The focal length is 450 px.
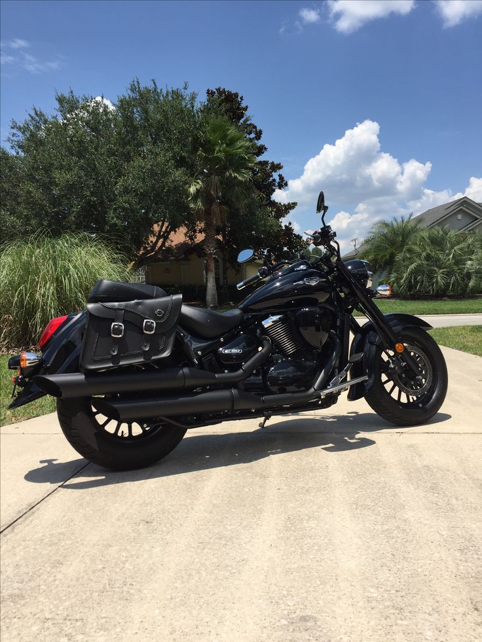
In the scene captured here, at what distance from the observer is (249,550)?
2.01 m

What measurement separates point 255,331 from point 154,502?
1.26m

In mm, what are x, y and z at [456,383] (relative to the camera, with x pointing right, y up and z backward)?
(2383, -687, -4988)

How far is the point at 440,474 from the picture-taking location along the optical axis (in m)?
2.67

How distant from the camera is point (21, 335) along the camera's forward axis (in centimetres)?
784

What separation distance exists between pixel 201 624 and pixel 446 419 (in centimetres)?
282

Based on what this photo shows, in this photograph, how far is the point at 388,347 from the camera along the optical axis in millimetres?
3492

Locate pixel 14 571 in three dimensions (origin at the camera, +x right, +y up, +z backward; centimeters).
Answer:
(-97, -108, -194)

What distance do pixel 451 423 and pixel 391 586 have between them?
7.26 feet

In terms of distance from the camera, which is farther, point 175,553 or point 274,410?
point 274,410

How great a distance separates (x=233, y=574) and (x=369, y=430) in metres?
2.00

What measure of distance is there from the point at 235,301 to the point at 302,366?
87.0 ft

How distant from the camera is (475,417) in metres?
3.76

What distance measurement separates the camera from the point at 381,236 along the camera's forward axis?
28047 millimetres

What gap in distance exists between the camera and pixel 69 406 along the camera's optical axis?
266 centimetres

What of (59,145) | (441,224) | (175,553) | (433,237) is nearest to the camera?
(175,553)

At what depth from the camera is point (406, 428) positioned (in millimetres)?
3520

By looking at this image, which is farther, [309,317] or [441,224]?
[441,224]

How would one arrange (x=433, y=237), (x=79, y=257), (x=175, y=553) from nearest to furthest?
(x=175, y=553) < (x=79, y=257) < (x=433, y=237)

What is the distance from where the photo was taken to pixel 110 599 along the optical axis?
5.70ft

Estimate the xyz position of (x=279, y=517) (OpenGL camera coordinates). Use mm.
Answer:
(195, -986, -2266)

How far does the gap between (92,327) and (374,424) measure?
7.85 feet
